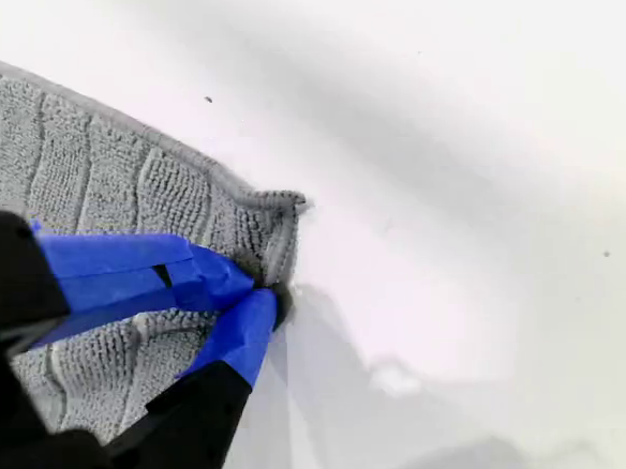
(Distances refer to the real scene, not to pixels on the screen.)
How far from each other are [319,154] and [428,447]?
87 millimetres

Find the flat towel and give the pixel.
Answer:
[88,164]

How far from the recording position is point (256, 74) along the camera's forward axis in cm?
13.4

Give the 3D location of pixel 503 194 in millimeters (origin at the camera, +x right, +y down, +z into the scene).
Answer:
(46, -10, 120)

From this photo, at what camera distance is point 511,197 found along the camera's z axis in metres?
0.119

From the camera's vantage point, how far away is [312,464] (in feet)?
0.484

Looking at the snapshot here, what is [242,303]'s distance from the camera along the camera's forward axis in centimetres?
13.3

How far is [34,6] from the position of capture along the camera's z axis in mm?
155

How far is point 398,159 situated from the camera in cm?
12.6

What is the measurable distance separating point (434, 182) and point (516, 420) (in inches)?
2.58

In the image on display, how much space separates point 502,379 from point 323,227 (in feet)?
0.202

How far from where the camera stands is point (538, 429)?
0.412ft

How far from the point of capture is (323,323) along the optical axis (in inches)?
5.50

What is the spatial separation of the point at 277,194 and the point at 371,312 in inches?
1.67

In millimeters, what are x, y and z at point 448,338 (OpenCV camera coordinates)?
(36, 28, 129)
